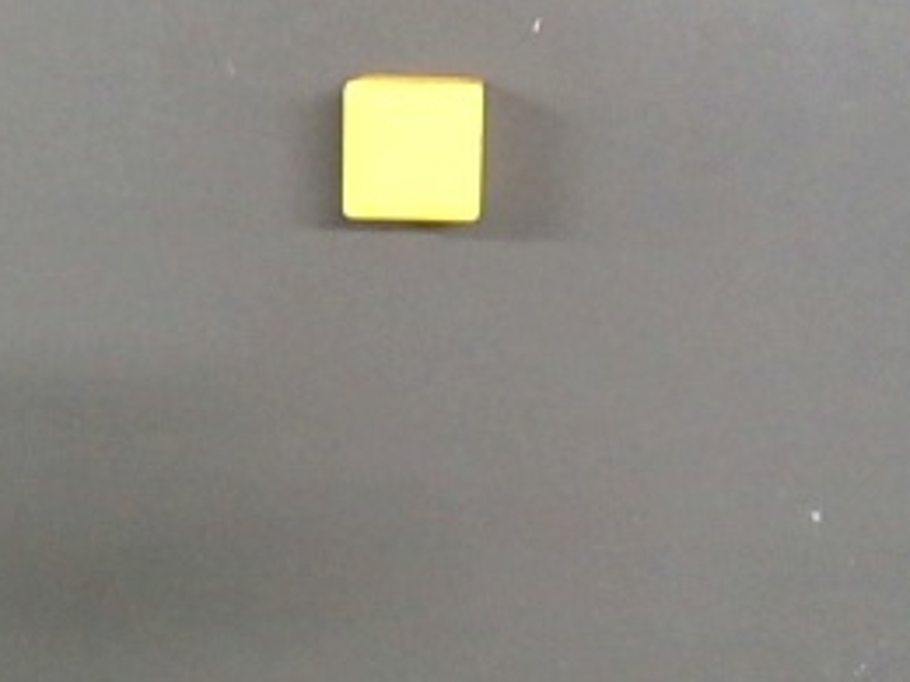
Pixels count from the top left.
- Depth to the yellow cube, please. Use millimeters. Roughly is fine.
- About 496 mm
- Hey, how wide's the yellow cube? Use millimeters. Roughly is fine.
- About 50 mm
